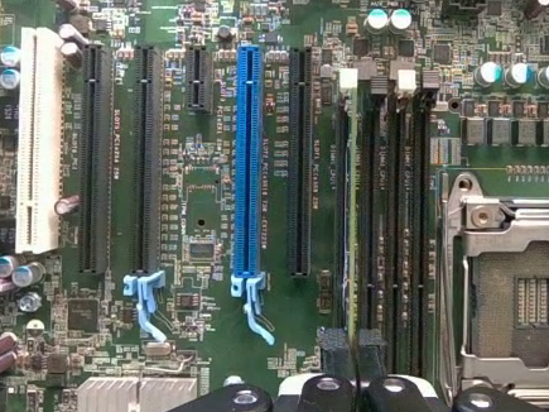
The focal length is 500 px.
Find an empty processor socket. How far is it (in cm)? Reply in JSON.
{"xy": [534, 292], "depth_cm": 20.2}
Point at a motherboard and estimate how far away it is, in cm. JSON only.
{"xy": [200, 219], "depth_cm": 20.4}
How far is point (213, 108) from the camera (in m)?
0.20
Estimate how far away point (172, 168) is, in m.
0.20
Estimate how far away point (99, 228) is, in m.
0.20
